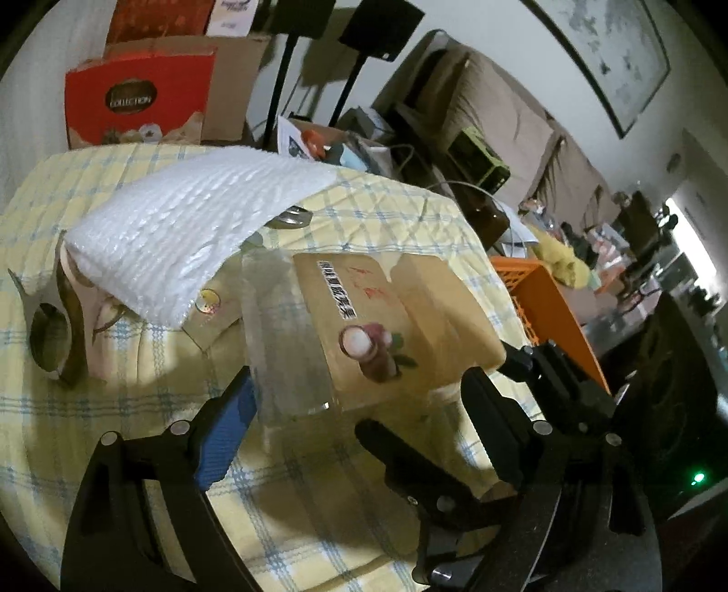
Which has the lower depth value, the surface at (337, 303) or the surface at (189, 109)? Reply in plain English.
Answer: Going with the surface at (337, 303).
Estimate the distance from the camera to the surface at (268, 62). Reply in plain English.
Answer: The camera is 26 in from the surface at (268, 62).
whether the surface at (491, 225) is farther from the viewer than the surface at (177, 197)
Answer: Yes
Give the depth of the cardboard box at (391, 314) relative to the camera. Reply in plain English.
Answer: Roughly 5 in from the viewpoint.
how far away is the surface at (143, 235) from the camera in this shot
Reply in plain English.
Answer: Looks like 4 in.
